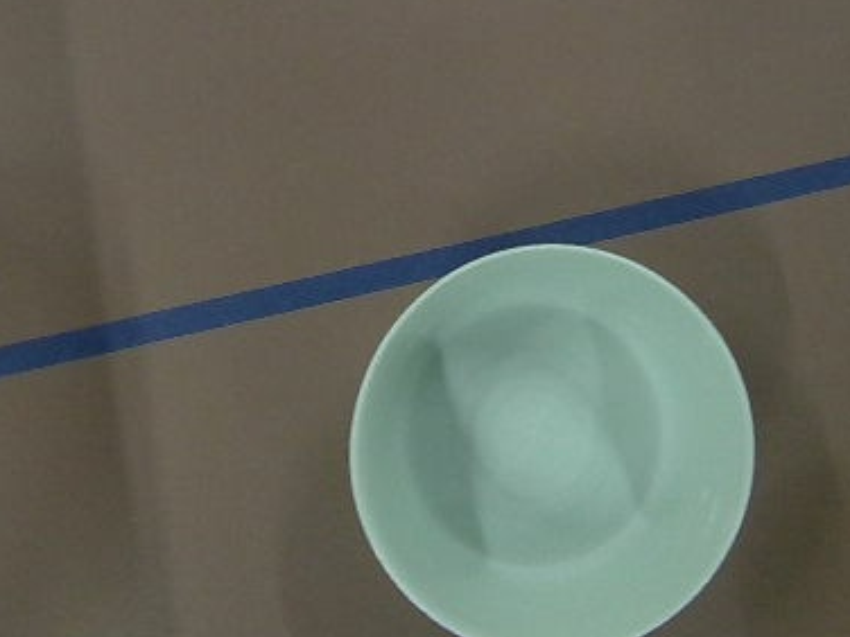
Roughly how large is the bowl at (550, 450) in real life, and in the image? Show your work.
Actual size ≈ 11.9 cm
Edge pixels: (406, 596), (696, 307)
Size in pixels = √((696 − 406)² + (596 − 307)²) = 409 px
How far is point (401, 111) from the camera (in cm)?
36.0
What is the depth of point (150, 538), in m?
0.343
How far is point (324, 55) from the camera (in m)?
0.361
